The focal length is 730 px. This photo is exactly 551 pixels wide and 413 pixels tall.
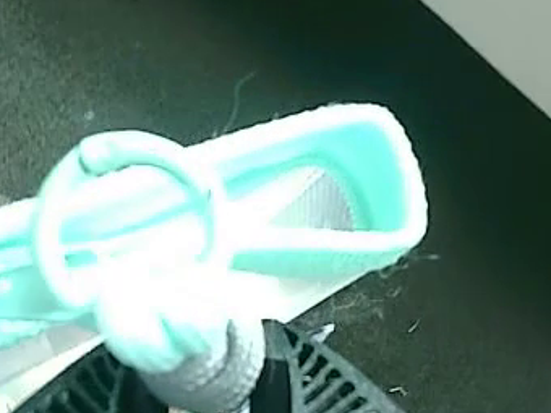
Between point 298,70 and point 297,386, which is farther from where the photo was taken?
point 298,70

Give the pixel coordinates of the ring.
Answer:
(122,212)

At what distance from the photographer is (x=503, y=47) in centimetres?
39.8

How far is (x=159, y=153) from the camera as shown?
104mm

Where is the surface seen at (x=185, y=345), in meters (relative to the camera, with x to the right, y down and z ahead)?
(-0.013, 0.019, 0.101)

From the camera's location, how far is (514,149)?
415 millimetres

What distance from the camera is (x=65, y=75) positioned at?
35.4cm

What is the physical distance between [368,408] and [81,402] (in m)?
0.042

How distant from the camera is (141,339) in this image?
0.097 m

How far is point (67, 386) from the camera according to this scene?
0.352 feet

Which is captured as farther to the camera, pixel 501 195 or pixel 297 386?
pixel 501 195

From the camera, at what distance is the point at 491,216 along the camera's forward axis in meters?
0.391

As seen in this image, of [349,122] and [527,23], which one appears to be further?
[527,23]

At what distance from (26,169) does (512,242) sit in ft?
0.809

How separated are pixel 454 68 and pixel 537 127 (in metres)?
0.058

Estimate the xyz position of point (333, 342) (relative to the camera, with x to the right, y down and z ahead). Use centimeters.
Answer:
(2.7, 6.3, 33.6)

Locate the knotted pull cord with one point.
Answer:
[180, 334]

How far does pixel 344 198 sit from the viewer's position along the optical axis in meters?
0.139
